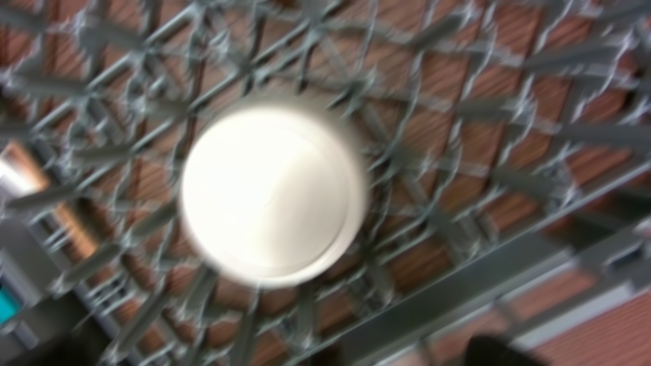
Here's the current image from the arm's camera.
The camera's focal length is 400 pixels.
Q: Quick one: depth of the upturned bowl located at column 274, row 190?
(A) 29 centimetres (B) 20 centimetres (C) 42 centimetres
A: B
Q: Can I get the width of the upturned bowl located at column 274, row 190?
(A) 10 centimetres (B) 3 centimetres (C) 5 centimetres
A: A
